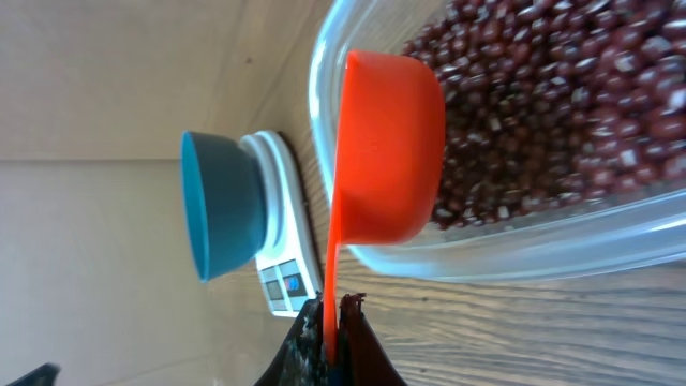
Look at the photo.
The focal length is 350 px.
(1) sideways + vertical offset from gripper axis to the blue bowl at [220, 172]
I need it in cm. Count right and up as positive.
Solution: (-11.4, -4.8)
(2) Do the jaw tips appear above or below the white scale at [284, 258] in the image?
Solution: below
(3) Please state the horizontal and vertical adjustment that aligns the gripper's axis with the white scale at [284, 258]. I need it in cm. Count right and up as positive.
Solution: (-6.2, -15.1)
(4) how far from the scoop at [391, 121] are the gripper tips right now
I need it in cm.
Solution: 5.5
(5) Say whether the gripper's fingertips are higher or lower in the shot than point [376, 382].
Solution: higher
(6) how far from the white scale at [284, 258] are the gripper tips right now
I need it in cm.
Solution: 29.0
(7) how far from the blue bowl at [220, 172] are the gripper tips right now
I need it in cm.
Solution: 26.3
